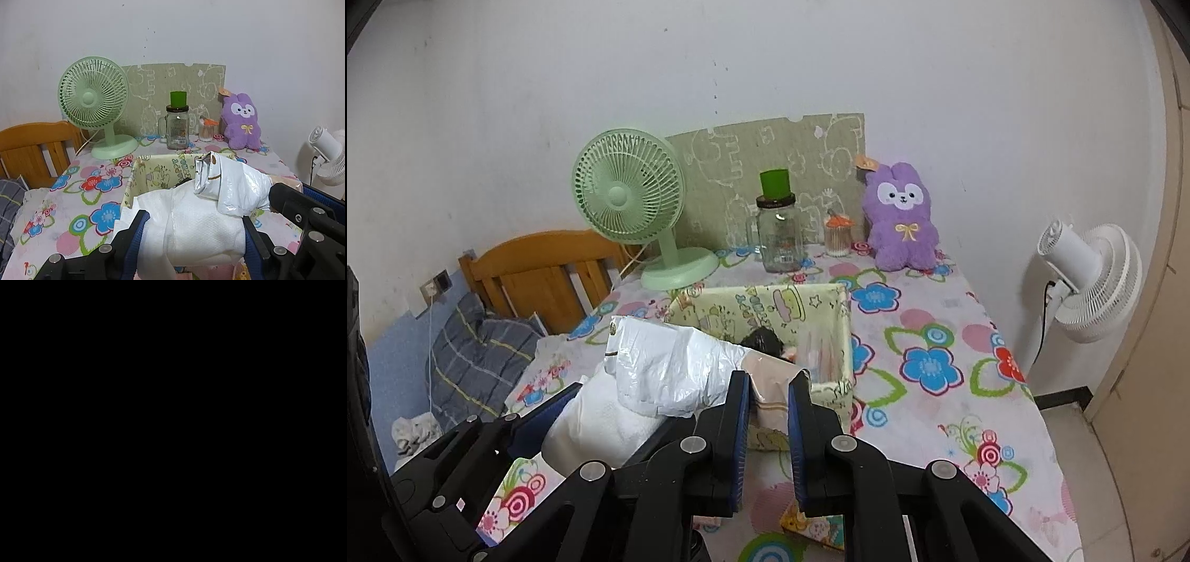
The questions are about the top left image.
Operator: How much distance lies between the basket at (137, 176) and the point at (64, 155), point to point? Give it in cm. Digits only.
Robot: 60.4
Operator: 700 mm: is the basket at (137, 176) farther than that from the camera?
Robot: No.
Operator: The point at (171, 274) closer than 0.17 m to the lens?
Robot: Yes.
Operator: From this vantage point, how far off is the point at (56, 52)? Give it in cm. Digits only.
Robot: 58.0
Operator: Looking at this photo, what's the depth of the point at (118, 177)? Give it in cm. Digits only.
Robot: 46.7
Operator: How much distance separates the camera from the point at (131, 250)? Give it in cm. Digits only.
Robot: 7.2
